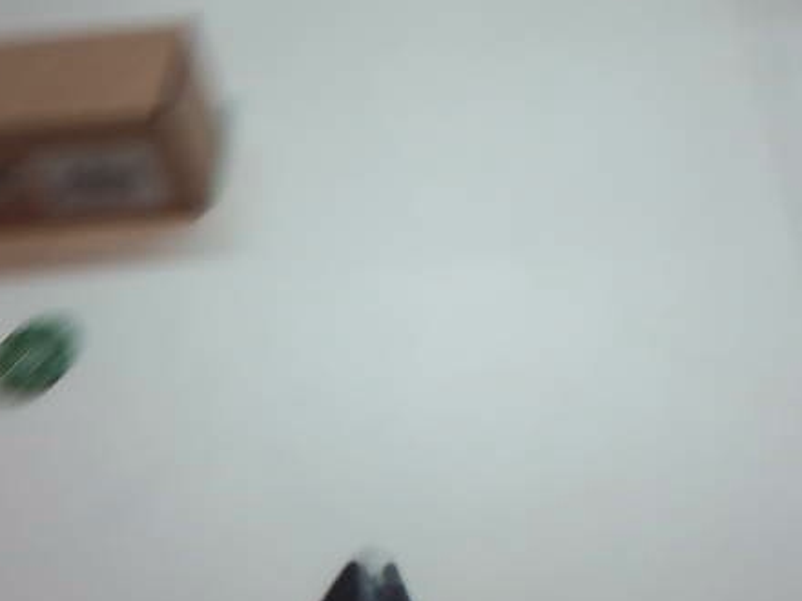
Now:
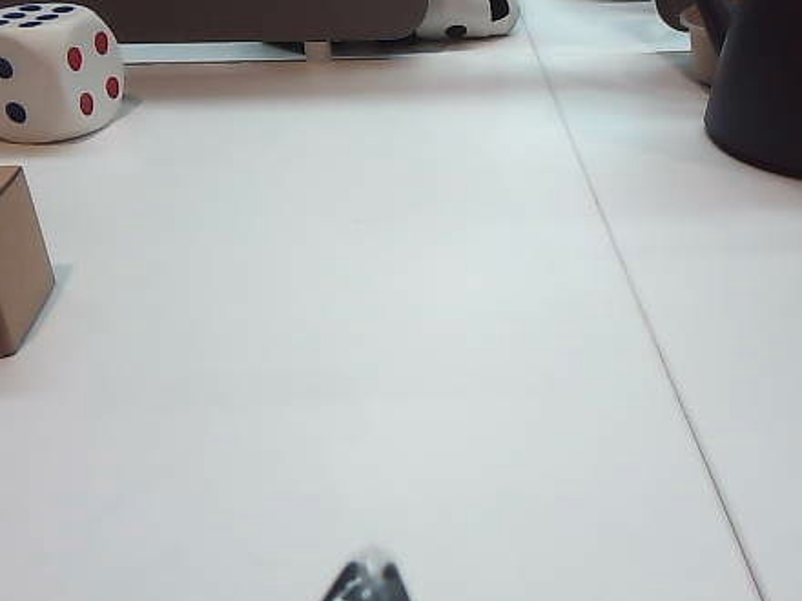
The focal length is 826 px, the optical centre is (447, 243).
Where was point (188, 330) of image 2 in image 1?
[367, 176]
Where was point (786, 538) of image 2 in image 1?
out of view
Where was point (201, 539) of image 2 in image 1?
[425, 393]
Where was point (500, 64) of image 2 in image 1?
out of view
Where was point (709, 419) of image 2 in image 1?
out of view
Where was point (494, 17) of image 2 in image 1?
out of view
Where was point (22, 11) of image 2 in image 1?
out of view
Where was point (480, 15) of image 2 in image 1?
out of view
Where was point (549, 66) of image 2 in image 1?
out of view
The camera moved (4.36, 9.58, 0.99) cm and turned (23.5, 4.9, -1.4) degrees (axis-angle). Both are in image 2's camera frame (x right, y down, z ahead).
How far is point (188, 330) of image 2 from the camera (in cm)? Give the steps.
Match in image 1: (367, 176)
Lens distortion: small
Corrected for the turn = (367, 176) rotated by (-23.5, -4.9, 1.4) degrees = (285, 524)
Parallax in y = 524 − 330 = 194 px
Pixels from centre = 524 − 243 = 281 px
Depth = (focal length × move down − pixels from centre × move ahead) / parallax = (826 × 9.58 − 281 × 0.99) / 194 = (7913.08 − 278.19) / 194 = 7634.89 / 194 = 39.4 cm
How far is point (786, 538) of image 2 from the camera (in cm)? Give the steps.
Match in image 1: out of view, so can't triangulate
Depth by eye ≈ 28.2 cm
